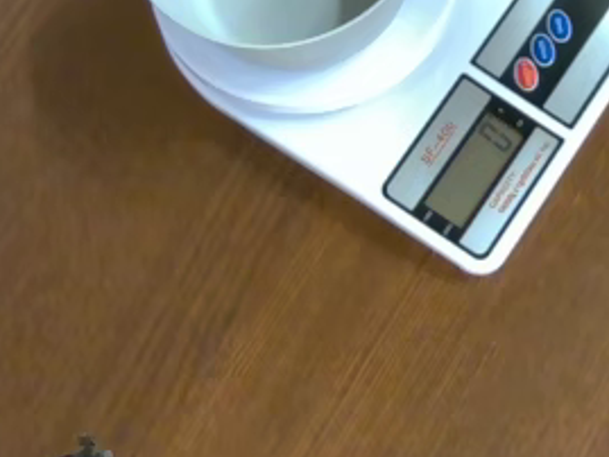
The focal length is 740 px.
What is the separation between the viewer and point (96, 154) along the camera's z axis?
389mm

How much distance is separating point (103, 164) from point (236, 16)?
103mm

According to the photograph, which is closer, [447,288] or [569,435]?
[569,435]

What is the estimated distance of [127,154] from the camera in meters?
0.38

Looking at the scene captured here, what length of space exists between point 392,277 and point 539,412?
0.09 meters

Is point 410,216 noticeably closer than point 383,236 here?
Yes

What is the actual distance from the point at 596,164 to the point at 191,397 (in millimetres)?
214

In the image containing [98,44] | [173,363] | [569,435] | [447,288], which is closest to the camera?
[569,435]

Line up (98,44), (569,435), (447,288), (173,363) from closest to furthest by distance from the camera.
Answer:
(569,435) → (447,288) → (173,363) → (98,44)

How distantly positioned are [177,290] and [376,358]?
0.10m

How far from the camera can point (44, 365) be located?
1.209 ft

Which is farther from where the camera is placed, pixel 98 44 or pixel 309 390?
pixel 98 44

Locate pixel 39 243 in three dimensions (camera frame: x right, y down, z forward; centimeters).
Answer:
(-12.2, 0.7, 38.4)

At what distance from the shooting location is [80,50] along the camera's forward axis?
40.5 centimetres

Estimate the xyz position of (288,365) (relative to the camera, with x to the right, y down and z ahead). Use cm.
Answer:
(-0.6, 6.2, 34.0)

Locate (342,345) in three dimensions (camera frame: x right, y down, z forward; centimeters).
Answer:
(1.8, 5.3, 33.6)

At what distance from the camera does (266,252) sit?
1.166ft

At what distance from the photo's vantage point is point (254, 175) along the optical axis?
366 millimetres

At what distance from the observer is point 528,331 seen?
1.040ft

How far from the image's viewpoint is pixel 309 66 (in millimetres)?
313

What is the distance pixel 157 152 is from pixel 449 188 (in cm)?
14.6

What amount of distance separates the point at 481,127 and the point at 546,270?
0.07m

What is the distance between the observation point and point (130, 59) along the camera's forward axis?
39.7cm
